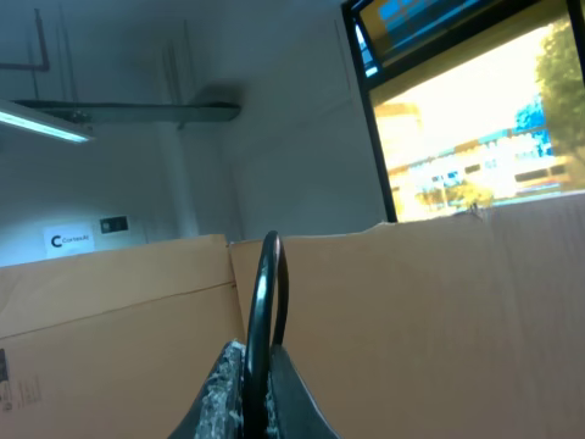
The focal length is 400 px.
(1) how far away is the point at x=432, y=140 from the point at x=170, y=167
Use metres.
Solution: 3.07
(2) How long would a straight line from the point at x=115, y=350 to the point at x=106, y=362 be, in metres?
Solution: 0.03
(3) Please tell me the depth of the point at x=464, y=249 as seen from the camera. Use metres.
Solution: 0.52
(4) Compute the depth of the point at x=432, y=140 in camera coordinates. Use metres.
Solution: 3.17
